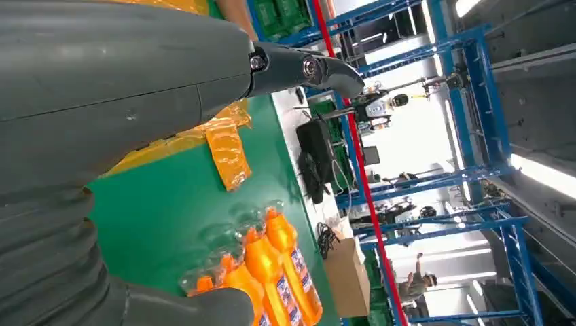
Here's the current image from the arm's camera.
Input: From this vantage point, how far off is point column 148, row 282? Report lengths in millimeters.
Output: About 340 millimeters.
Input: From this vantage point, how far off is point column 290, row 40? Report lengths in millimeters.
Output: About 2547 millimeters.
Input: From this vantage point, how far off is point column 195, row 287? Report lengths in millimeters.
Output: About 403 millimeters.
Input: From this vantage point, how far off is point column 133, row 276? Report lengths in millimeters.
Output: About 323 millimeters.
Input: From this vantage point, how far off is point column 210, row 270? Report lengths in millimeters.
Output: About 430 millimeters.
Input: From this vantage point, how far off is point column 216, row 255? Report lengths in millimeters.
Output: About 472 millimeters.
